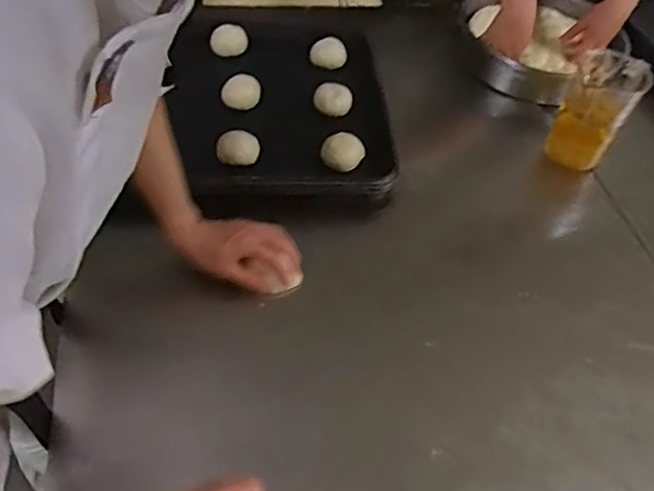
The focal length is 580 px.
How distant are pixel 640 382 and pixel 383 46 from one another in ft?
2.528

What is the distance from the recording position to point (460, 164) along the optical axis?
117.0cm

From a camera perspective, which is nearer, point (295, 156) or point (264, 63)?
point (295, 156)

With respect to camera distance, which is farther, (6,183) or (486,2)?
(486,2)

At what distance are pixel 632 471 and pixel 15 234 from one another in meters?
0.659

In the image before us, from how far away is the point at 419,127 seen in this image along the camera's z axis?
119.2 centimetres

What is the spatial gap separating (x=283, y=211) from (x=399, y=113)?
1.488ft

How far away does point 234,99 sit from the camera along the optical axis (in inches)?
35.53

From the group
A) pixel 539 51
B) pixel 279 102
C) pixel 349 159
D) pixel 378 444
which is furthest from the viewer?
pixel 539 51

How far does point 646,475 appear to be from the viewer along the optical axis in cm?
62.2

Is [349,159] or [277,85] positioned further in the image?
[277,85]

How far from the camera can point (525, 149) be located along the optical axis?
3.558 feet

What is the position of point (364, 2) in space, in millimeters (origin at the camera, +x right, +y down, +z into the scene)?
(81, -516, 1233)

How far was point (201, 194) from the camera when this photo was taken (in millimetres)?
776

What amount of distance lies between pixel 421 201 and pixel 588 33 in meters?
0.443

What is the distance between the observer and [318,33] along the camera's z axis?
1024 millimetres

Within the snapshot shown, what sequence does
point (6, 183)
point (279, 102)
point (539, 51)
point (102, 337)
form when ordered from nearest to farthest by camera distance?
point (6, 183) < point (102, 337) < point (279, 102) < point (539, 51)

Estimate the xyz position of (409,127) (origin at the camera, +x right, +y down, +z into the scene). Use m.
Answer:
(0.170, -0.244, 1.198)

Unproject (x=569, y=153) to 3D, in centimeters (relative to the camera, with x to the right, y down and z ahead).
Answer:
(38.5, -14.6, 90.8)

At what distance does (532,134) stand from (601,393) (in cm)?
54.2

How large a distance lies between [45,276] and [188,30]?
712 millimetres

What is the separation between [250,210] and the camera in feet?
2.730

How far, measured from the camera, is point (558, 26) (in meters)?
1.146
